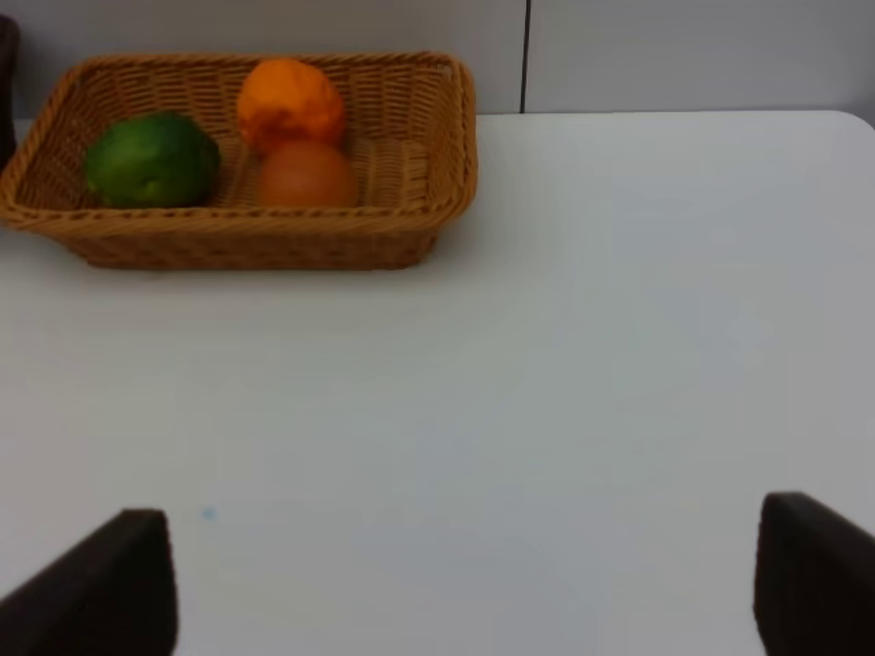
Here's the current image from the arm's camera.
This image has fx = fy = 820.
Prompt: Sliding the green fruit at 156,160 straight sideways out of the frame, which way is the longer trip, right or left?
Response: right

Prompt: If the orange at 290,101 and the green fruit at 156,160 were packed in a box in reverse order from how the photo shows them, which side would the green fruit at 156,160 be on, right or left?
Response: right

